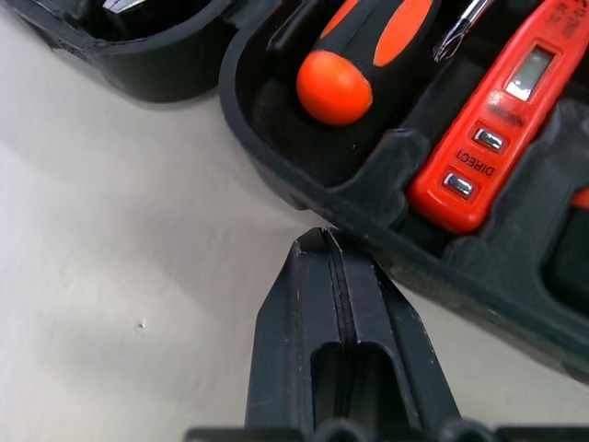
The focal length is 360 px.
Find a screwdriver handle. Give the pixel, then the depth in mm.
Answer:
(355, 56), 93 mm

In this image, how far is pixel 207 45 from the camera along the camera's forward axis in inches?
4.03

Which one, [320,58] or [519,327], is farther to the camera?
[320,58]

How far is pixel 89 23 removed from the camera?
10.2cm

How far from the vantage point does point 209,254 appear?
10.3cm

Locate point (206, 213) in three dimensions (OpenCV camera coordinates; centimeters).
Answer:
(-2.6, -0.2, 10.7)

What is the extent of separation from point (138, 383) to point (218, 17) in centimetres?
10.0

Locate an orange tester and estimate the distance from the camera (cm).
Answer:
(496, 128), 9.1 cm

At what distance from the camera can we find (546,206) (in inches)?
3.33

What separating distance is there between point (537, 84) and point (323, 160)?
0.060 metres

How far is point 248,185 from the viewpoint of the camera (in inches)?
4.31

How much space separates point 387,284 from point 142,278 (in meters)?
0.068

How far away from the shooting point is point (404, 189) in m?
0.084

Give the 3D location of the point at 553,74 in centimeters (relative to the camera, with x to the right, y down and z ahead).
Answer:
(6.9, -3.9, 9.4)

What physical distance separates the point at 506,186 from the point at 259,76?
7.0cm

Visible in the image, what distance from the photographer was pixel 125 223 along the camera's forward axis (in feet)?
0.352

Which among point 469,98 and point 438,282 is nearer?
point 438,282

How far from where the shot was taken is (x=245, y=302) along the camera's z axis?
0.324 ft

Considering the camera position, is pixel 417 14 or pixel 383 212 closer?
pixel 383 212
